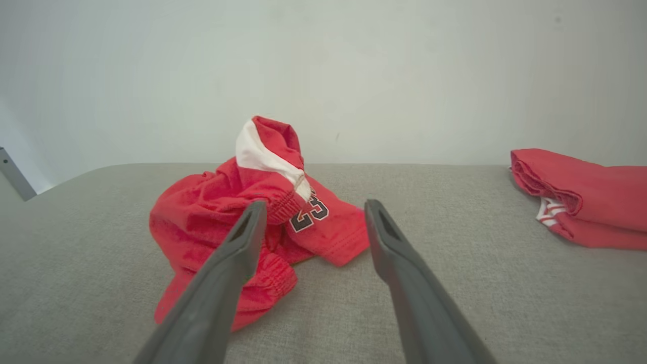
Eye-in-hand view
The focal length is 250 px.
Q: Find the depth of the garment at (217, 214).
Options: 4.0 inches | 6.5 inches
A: 6.5 inches
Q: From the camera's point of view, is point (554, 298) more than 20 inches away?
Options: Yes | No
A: No
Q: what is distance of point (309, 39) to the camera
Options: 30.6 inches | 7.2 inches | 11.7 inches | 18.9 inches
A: 18.9 inches
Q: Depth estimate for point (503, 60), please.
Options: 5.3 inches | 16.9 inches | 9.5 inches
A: 16.9 inches
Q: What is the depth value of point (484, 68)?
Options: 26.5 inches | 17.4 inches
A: 17.4 inches
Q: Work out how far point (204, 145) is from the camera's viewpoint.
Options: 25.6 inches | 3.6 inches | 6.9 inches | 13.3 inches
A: 25.6 inches
